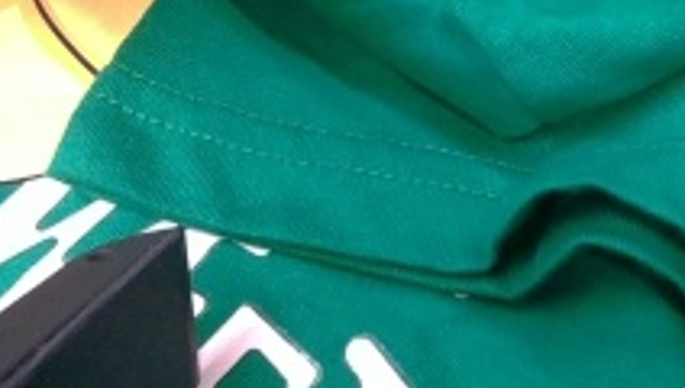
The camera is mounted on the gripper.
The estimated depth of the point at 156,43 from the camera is 127 millimetres.
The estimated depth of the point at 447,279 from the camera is 98 millimetres.
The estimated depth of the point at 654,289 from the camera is 89 millimetres.
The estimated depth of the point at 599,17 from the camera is 95 millimetres.
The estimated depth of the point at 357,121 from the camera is 113 millimetres.
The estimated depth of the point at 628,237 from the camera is 78 millimetres.
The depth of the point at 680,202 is 82 millimetres.
